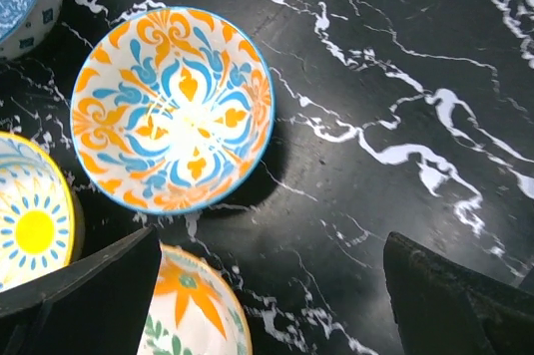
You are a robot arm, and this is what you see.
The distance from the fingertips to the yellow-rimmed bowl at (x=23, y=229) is 22 centimetres.
